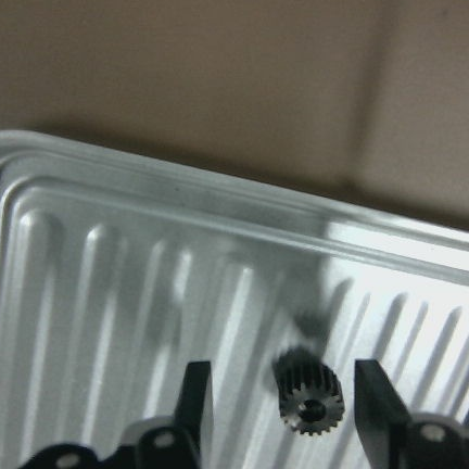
Are my finger tips less than 0.04m off from the ribbed silver tray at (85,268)? Answer: no
Sideways, where's the small dark toothed gear compared to the fingertips in metres? Answer: My estimate is 0.010m to the right.
the depth at the small dark toothed gear in metres? Answer: Estimated at 0.162m.
